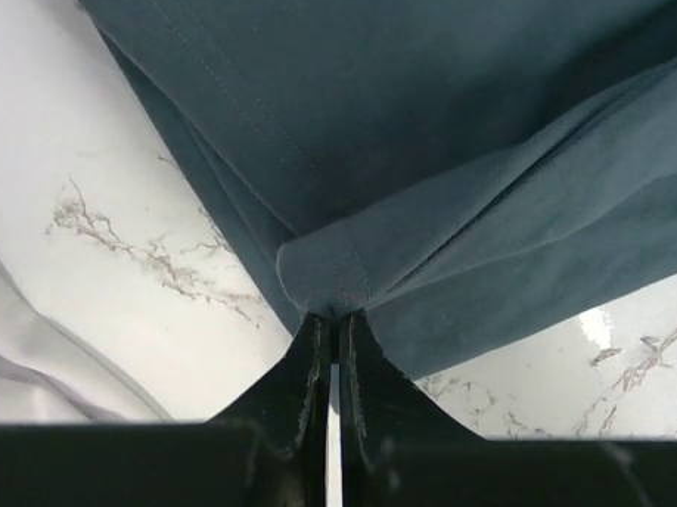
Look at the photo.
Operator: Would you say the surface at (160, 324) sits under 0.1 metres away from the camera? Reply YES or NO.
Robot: NO
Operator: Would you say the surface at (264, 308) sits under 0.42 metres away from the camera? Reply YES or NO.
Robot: YES
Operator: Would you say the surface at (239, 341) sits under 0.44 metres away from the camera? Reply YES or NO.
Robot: YES
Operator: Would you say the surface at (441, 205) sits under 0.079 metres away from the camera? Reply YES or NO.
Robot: NO
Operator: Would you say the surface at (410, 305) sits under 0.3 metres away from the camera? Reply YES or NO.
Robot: YES
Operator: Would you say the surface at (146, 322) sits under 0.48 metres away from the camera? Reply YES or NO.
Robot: YES
